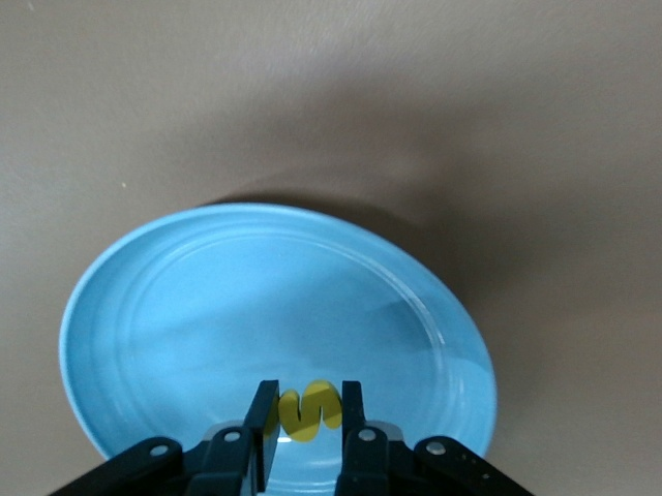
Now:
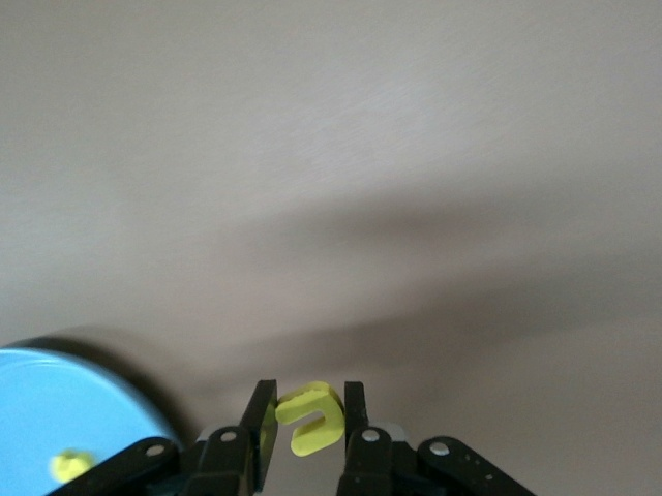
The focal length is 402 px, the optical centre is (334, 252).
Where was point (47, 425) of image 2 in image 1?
[248, 325]
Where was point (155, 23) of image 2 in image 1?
out of view
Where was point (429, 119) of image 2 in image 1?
out of view
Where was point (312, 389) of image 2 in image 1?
moved
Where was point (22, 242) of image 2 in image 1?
[175, 34]
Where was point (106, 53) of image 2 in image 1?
out of view
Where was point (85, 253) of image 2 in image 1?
[289, 35]
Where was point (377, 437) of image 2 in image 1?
on the gripper
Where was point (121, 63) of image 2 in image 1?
out of view
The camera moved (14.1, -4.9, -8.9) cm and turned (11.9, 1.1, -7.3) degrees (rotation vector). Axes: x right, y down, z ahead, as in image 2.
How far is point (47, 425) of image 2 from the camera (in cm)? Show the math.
Match in image 1: (248, 325)
Lens distortion: small
With the camera's turn undone = (248, 325) rotated by (-11.9, -1.1, 7.3) degrees = (220, 403)
Parallax in x = 220 - 47 = 173 px
Pixels from centre = 220 - 334 = -114 px
Depth = (focal length * move right - pixels from centre * move ahead) / parallax = (402 * 14.1 - (-114) * (-8.9)) / 173 = (5668.2 - 1014.6) / 173 = 4653.6 / 173 = 26.9 cm
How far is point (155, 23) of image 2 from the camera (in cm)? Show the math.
Match in image 1: out of view, so can't triangulate
Depth by eye ≈ 21.2 cm
